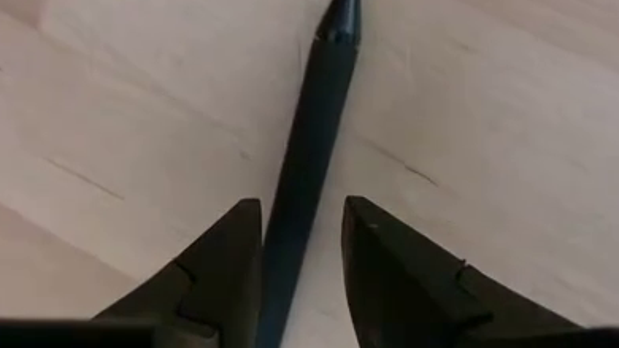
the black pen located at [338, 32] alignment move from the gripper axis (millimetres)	8 right, 37 up
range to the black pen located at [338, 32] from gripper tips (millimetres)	42
